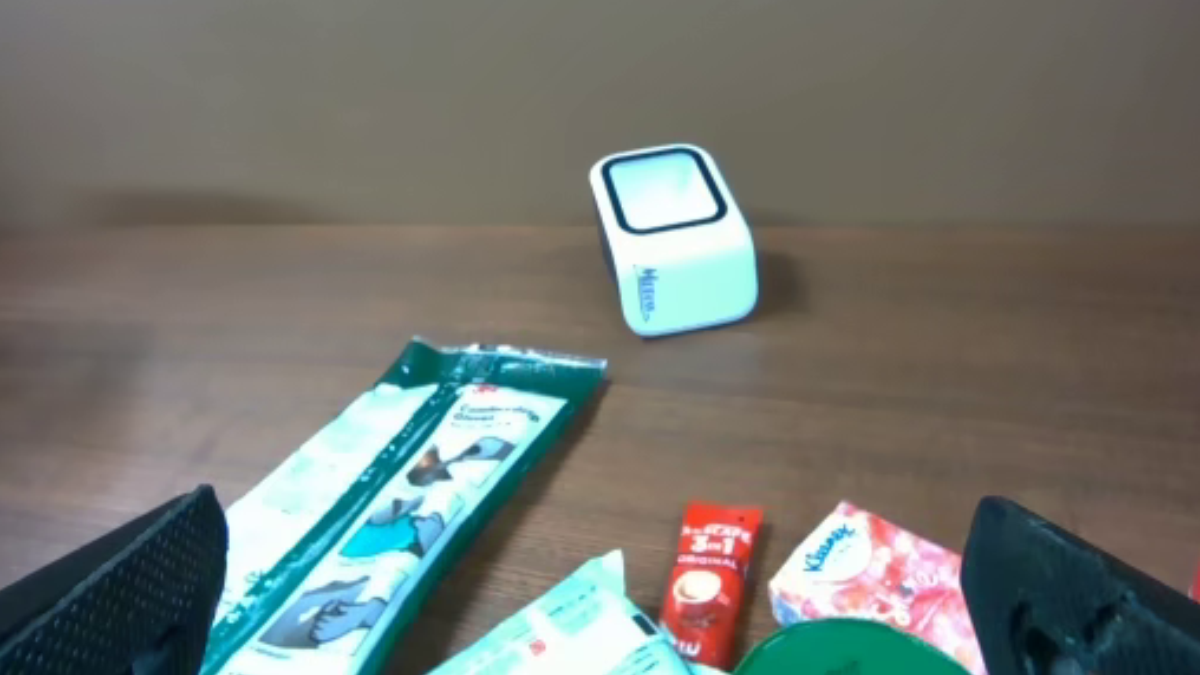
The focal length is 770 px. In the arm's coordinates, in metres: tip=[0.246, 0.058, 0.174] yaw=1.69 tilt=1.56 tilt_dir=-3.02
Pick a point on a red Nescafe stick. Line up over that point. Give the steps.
Red Nescafe stick: pixel (705, 595)
Spot straight below the gripper: below the image
Gap right in the image: about 0.021 m
Gap up in the image: about 0.140 m
Image right, in the arm's axes = (cos(yaw), sin(yaw)) = (cos(1.69), sin(1.69)) = (-0.119, 0.993)
Image up, in the arm's axes = (-sin(yaw), cos(yaw)) = (-0.993, -0.119)
Move = gap right * image right + gap up * image up = 0.021 * (-0.119, 0.993) + 0.140 * (-0.993, -0.119) = (-0.142, 0.004) m
Goal = tip + move = (0.246, 0.058) + (-0.142, 0.004) = (0.104, 0.062) m
Length of the move = sqrt((-0.142)^2 + 0.004^2) = 0.142 m
Lined up already (within 0.02 m)? 0.142 >= 0.02, so no
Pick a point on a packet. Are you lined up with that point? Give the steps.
Packet: pixel (872, 574)
Spot straight below the gripper: below the image
Gap right in the image: about 0.084 m
Gap up in the image: about 0.136 m
Image right, in the arm's axes = (cos(yaw), sin(yaw)) = (cos(1.69), sin(1.69)) = (-0.119, 0.993)
Image up, in the arm's axes = (-sin(yaw), cos(yaw)) = (-0.993, -0.119)
Move = gap right * image right + gap up * image up = 0.084 * (-0.119, 0.993) + 0.136 * (-0.993, -0.119) = (-0.145, 0.067) m
Goal = tip + move = (0.246, 0.058) + (-0.145, 0.067) = (0.101, 0.125) m
Length of the move = sqrt((-0.145)^2 + 0.067^2) = 0.160 m
Lined up (within 0.02 m)? 0.160 >= 0.02, so no
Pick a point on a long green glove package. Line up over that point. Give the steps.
Long green glove package: pixel (369, 510)
Spot straight below the gripper: below the image
Gap right in the image: about -0.127 m
Gap up in the image: about 0.196 m
Image right, in the arm's axes = (cos(yaw), sin(yaw)) = (cos(1.69), sin(1.69)) = (-0.119, 0.993)
Image up, in the arm's axes = (-sin(yaw), cos(yaw)) = (-0.993, -0.119)
Move = gap right * image right + gap up * image up = -0.127 * (-0.119, 0.993) + 0.196 * (-0.993, -0.119) = (-0.180, -0.149) m
Goal = tip + move = (0.246, 0.058) + (-0.180, -0.149) = (0.066, -0.091) m
Length of the move = sqrt((-0.180)^2 + (-0.149)^2) = 0.234 m
Lined up already (within 0.02 m)? 0.234 >= 0.02, so no
